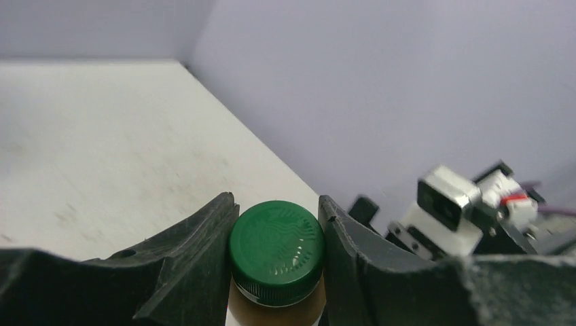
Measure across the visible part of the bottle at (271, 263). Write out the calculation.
Physical size ≈ 3.4 cm
Endpoints: (231, 263), (322, 263)
Apparent size = 322 - 231 = 91 px
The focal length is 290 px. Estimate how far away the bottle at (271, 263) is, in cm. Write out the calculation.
Distance from the camera = focal length · physical size / apparent size = 290 · 3.4 / 91 = 10.8 cm
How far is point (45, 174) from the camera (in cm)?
44.5
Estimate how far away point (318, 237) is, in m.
0.116
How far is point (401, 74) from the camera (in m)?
0.693
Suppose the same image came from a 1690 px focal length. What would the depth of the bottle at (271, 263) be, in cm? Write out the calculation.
Distance from the camera = focal length · physical size / apparent size = 1690 · 3.4 / 91 = 63.1 cm
